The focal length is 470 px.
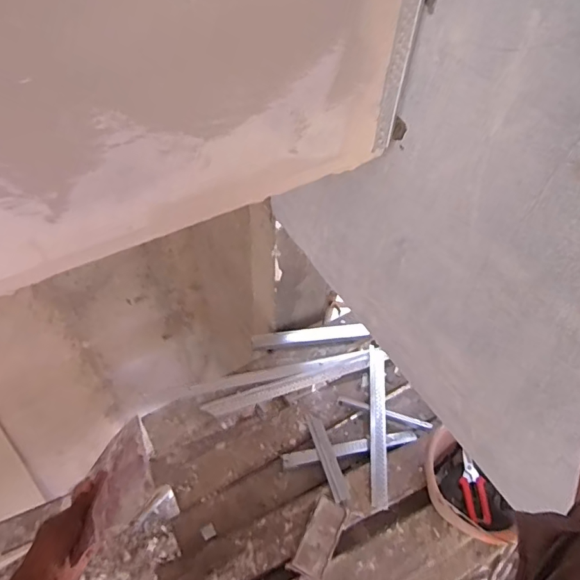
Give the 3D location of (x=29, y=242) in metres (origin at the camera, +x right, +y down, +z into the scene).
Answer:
(-0.213, -0.039, 0.391)

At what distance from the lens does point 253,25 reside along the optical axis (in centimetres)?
34.8

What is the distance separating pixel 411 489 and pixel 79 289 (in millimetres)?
1308

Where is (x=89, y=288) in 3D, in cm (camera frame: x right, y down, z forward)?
(-73.9, -0.9, 176.0)

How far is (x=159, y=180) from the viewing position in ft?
1.35

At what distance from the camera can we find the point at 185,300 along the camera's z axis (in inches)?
84.72

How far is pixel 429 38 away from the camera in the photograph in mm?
440

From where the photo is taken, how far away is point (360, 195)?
651 millimetres

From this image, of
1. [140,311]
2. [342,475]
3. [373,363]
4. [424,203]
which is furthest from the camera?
[140,311]

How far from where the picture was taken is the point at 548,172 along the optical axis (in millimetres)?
391

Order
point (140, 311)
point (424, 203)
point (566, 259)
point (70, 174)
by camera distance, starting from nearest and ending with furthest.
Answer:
point (70, 174)
point (566, 259)
point (424, 203)
point (140, 311)

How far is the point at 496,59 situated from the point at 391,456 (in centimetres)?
99.8

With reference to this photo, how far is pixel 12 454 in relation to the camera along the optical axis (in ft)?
6.84

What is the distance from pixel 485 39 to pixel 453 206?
173mm

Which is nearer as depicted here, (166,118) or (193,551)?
(166,118)

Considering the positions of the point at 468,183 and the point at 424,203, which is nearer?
the point at 468,183

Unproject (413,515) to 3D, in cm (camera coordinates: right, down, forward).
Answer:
(28.3, 51.2, 107.1)

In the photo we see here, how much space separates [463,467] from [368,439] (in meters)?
0.23

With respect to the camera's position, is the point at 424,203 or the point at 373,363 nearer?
the point at 424,203

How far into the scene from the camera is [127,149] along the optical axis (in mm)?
374

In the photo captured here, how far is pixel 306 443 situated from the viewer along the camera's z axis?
47.52 inches

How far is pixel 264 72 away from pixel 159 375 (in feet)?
7.01

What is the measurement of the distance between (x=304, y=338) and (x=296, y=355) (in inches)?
2.34
